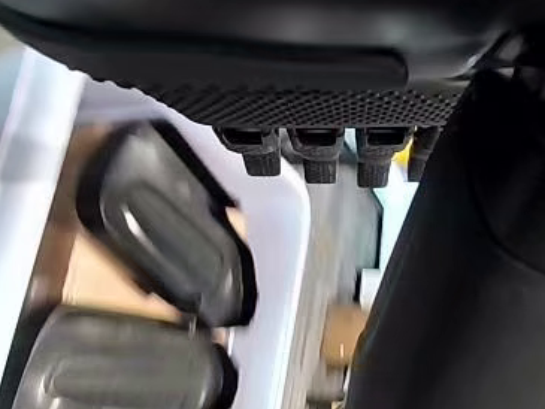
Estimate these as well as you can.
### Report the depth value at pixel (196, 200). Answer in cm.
48.0 cm.

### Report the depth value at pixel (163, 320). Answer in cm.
46.4 cm.

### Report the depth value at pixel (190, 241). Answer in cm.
47.4 cm.

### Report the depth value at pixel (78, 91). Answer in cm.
30.8 cm.

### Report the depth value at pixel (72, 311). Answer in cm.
38.4 cm.

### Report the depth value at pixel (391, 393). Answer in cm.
6.9 cm.

